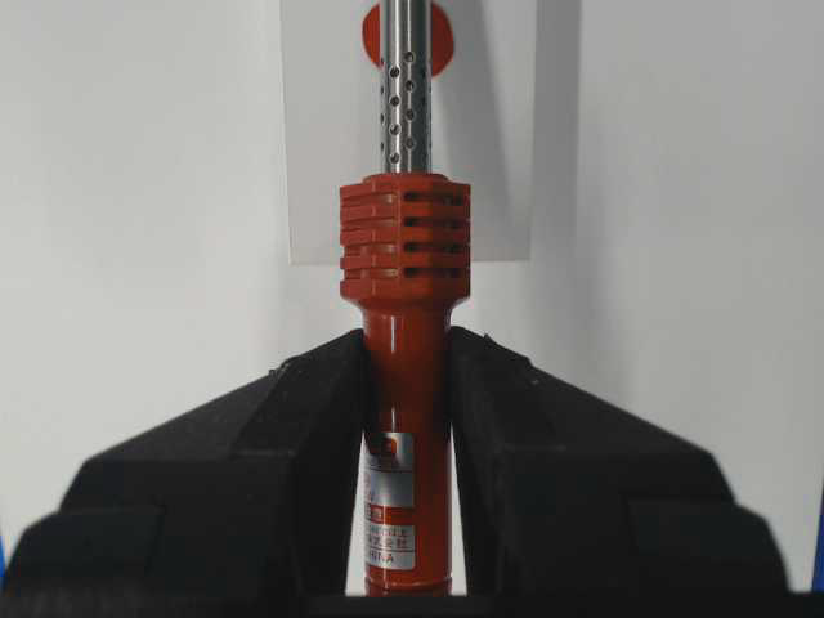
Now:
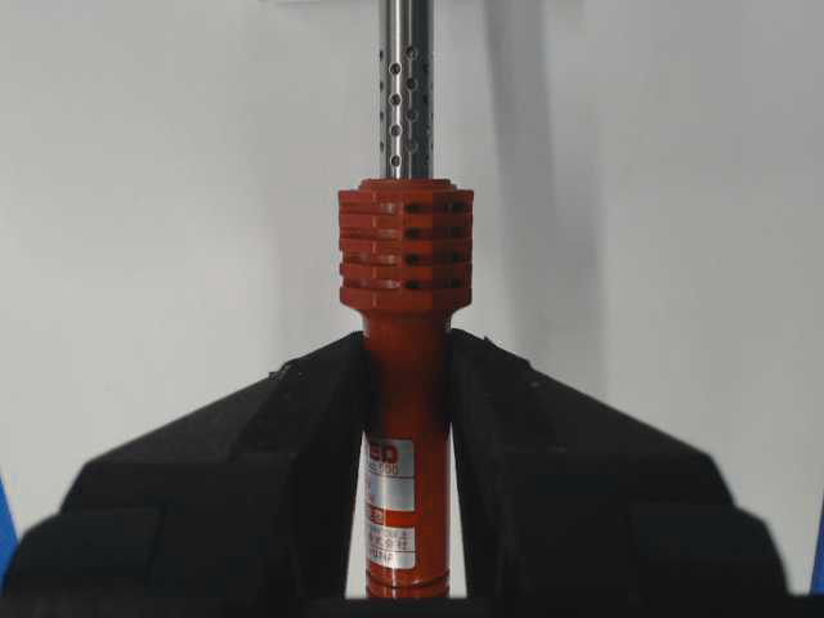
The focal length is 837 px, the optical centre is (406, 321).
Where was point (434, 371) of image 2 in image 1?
moved
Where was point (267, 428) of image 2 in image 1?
on the gripper
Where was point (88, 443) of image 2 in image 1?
out of view
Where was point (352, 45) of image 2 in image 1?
hidden
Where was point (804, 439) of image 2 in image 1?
out of view
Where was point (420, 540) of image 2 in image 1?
moved
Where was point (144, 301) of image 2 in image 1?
hidden
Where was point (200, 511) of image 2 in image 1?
on the gripper
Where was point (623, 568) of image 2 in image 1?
on the gripper
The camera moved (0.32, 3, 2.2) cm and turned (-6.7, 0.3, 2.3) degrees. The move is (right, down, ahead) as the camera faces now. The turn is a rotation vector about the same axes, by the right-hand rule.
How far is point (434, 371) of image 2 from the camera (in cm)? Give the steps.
Match in image 1: it moved, so can't triangulate
Depth by eye ≈ 15.1 cm
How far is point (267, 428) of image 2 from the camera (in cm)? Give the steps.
Match in image 1: it moves with the camera, so can't triangulate
Depth by eye ≈ 9.6 cm
